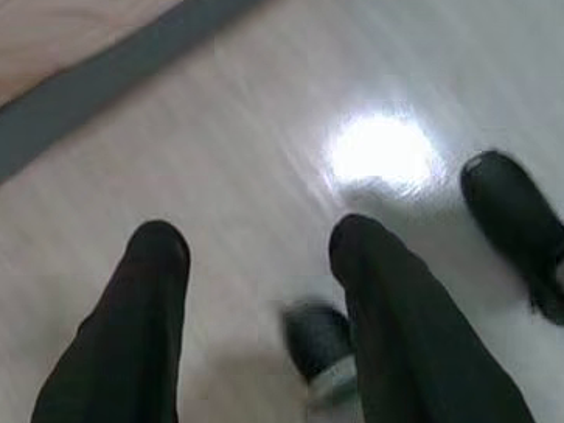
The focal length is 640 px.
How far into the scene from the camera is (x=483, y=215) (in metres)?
0.633

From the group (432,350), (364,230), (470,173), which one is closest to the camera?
(432,350)

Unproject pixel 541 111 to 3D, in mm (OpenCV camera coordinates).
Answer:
(251, -99, 643)

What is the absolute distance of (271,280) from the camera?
63.9 cm

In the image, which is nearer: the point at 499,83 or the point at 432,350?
the point at 432,350

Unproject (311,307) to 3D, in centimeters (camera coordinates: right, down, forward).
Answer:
(2.7, 9.2, 63.6)

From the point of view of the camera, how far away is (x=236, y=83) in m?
0.642

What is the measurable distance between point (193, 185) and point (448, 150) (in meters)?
0.254

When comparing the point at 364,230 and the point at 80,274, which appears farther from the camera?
the point at 80,274

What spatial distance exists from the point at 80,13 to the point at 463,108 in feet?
1.342

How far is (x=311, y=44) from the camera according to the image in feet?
2.105

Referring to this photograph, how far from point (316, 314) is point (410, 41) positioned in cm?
28.6

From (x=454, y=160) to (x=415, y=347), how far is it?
590 mm

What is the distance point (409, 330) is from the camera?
0.256 ft

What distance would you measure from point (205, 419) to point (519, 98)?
43.9cm

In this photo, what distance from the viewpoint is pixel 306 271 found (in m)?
0.640

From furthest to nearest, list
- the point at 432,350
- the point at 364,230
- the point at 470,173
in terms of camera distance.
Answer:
1. the point at 470,173
2. the point at 364,230
3. the point at 432,350

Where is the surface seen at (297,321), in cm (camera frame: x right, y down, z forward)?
(1.3, 10.4, 63.1)

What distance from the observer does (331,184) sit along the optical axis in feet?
2.104

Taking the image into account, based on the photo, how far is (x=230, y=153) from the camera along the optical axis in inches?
25.25

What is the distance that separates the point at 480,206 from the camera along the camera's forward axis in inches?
24.91

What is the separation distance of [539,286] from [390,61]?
0.254 m
